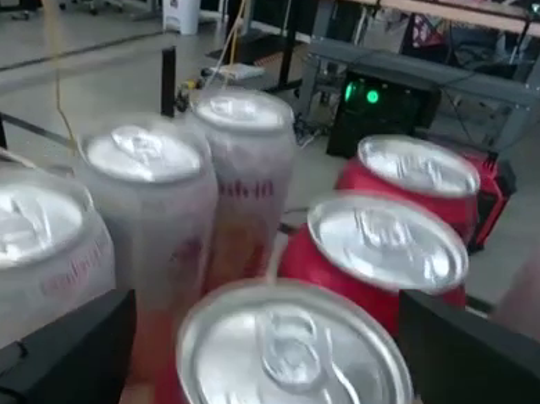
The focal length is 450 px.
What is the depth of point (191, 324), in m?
0.110
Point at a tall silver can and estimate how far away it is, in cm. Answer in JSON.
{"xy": [241, 118], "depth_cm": 22.4}
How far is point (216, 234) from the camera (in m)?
0.235
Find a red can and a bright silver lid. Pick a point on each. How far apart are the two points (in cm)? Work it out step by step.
Red can: at (374, 248), depth ≈ 14.7 cm
Bright silver lid: at (413, 163), depth ≈ 20.0 cm
Gap across the image ≈ 5.0 cm
Depth gap = 20.0 − 14.7 = 5.3 cm
Distance = √(gap across the image² + depth gap²) = √(5.0² + 5.3²) = 7.3 cm
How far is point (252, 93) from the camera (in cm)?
25.2
